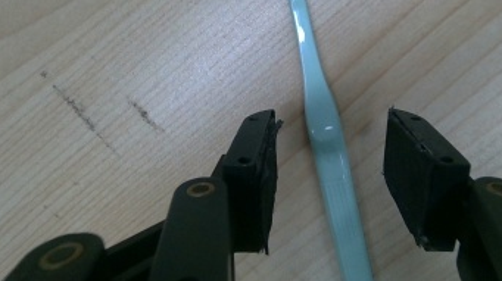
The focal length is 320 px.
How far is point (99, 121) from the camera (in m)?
0.130
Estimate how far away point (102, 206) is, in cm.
13.8
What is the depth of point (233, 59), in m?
0.122
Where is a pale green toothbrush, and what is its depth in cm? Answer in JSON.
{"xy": [321, 111], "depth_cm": 12.1}
